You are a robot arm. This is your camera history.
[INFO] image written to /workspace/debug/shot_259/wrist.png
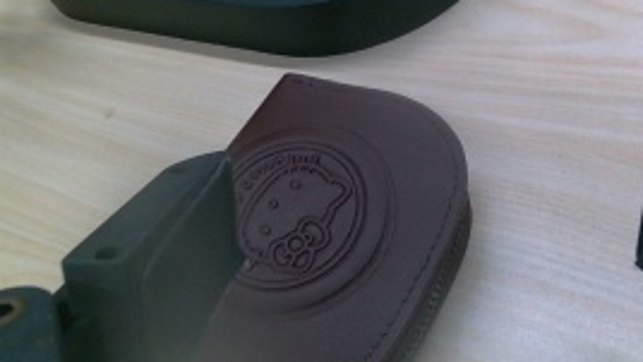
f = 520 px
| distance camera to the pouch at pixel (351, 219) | 15 centimetres. |
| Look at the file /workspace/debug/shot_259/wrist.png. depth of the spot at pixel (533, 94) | 18 centimetres. |
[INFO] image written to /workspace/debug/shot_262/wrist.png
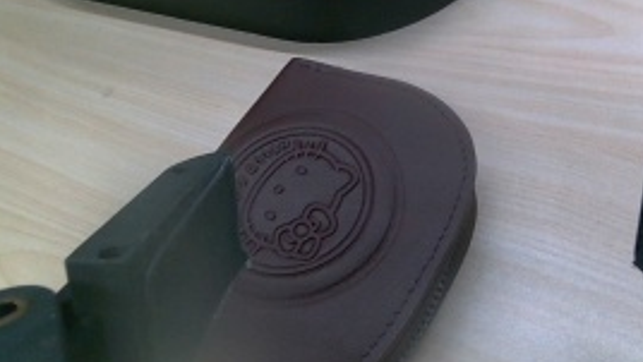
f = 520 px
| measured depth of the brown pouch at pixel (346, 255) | 14 centimetres. |
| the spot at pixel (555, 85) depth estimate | 18 centimetres. |
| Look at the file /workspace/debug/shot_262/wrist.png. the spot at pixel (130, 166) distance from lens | 22 centimetres. |
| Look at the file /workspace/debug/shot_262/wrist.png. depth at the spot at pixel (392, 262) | 14 centimetres. |
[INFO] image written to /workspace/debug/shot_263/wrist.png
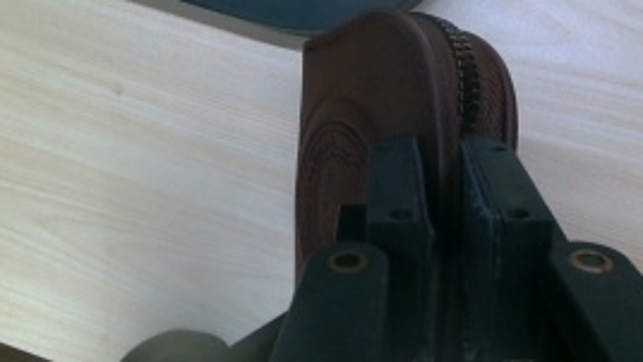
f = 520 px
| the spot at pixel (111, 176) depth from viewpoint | 28 centimetres. |
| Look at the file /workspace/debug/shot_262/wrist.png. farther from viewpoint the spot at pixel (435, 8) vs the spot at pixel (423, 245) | The spot at pixel (435, 8). |
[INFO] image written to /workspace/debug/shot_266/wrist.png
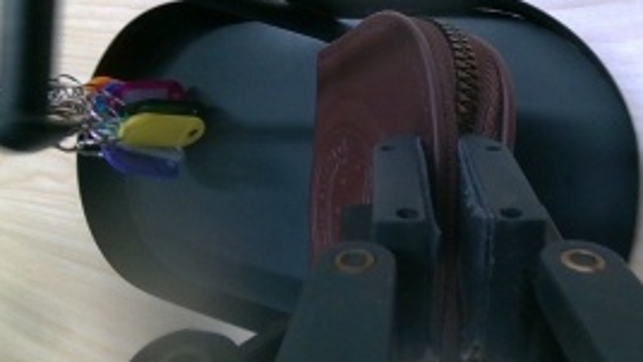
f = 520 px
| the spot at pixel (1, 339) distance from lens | 43 centimetres. |
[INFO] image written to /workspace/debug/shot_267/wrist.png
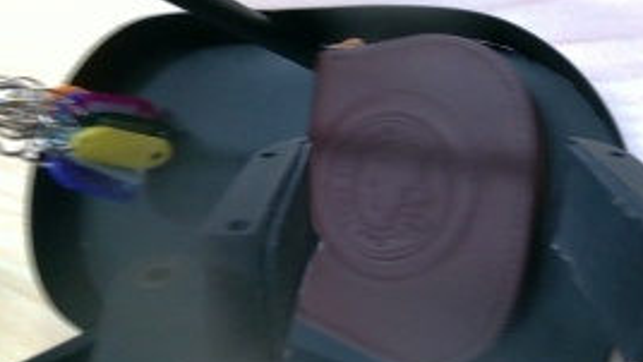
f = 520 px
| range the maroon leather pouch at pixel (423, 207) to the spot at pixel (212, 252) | 10 centimetres. |
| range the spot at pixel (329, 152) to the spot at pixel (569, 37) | 10 centimetres. |
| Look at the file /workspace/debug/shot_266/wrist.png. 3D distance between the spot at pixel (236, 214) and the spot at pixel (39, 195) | 19 centimetres. |
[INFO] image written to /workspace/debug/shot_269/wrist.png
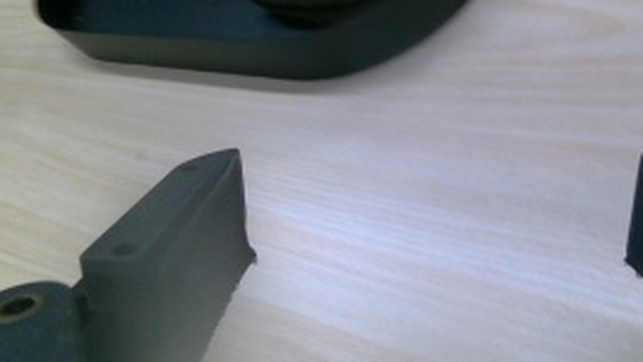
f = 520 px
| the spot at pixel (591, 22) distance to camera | 18 centimetres. |
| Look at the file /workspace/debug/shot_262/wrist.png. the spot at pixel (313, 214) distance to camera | 15 centimetres. |
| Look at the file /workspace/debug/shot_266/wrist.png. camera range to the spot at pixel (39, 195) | 40 centimetres. |
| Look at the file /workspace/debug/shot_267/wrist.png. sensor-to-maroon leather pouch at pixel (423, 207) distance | 16 centimetres. |
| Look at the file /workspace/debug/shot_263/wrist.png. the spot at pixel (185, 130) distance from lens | 27 centimetres. |
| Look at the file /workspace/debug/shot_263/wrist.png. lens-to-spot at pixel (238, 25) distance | 26 centimetres. |
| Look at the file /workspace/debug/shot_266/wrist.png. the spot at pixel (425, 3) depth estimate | 21 centimetres. |
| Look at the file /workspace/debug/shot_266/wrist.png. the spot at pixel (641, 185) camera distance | 17 centimetres. |
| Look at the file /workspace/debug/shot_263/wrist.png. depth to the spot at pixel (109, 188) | 28 centimetres. |
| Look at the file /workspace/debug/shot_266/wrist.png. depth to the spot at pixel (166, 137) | 28 centimetres. |
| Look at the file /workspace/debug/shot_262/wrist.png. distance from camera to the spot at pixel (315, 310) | 14 centimetres. |
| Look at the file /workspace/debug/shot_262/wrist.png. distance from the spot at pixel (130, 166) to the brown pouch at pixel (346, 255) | 12 centimetres. |
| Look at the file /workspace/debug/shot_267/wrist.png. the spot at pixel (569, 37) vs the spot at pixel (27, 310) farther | The spot at pixel (27, 310). |
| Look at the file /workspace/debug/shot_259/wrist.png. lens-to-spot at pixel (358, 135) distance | 17 centimetres. |
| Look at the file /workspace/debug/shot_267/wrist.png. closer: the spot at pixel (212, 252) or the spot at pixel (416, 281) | The spot at pixel (212, 252). |
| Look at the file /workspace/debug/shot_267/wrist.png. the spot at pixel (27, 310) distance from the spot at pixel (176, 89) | 16 centimetres. |
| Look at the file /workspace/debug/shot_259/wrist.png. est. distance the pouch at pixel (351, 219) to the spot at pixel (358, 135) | 3 centimetres. |
